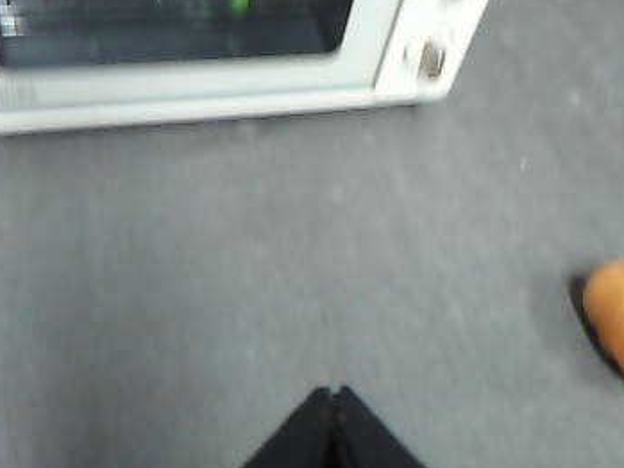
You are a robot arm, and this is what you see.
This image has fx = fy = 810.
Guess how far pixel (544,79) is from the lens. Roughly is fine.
Roughly 71 centimetres from the viewpoint.
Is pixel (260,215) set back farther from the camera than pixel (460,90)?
No.
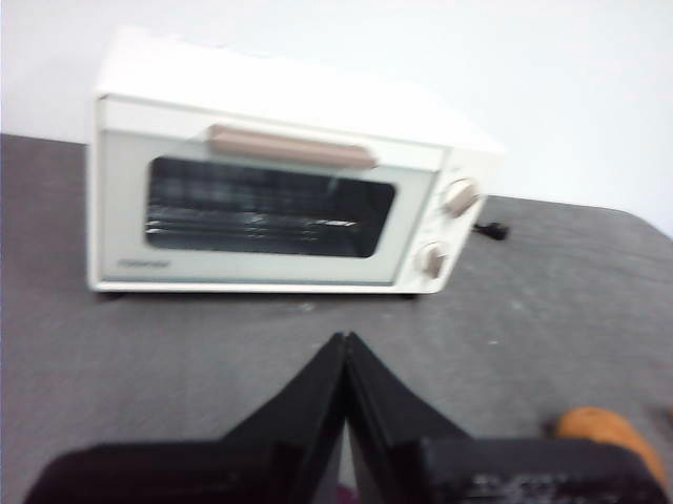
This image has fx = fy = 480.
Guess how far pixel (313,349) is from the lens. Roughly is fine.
Roughly 47 centimetres from the viewpoint.
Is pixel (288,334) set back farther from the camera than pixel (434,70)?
No.
